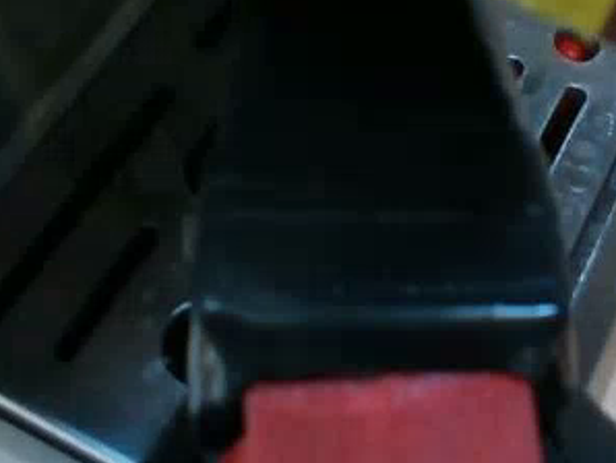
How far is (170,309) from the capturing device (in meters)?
0.24

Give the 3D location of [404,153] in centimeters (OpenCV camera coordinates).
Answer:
(0.7, -0.6, 9.0)

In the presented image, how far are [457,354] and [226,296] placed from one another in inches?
0.62

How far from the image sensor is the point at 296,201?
0.281ft

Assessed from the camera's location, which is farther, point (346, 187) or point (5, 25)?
point (5, 25)

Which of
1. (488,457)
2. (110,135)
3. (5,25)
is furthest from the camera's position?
(110,135)

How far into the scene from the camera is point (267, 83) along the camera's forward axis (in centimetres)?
9.3

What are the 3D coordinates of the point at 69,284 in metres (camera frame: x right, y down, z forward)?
(-0.047, 0.010, 0.246)

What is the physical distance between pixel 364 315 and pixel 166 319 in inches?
6.57

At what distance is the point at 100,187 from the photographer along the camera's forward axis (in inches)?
10.20

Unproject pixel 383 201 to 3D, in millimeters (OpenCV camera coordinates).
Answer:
(5, -2, 86)

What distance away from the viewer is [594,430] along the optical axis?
0.10 metres

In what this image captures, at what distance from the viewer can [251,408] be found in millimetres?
83

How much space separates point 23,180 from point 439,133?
0.589ft

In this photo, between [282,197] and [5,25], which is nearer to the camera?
[282,197]

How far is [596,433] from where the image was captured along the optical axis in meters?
0.10

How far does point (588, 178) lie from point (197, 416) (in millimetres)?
198

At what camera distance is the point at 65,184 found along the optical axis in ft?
0.85

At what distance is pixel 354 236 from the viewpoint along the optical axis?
8.4 centimetres

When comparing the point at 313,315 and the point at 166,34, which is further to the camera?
the point at 166,34

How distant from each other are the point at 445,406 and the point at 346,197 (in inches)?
0.62

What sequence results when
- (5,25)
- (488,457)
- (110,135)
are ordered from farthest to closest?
(110,135) > (5,25) > (488,457)
